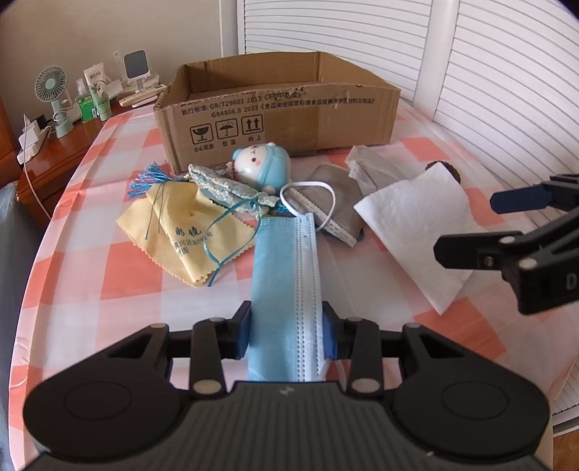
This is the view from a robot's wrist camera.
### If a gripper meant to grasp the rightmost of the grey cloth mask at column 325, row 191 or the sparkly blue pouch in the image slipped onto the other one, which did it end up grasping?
the sparkly blue pouch

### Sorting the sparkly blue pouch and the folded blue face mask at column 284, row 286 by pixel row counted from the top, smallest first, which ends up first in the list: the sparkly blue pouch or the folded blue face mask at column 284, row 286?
the sparkly blue pouch

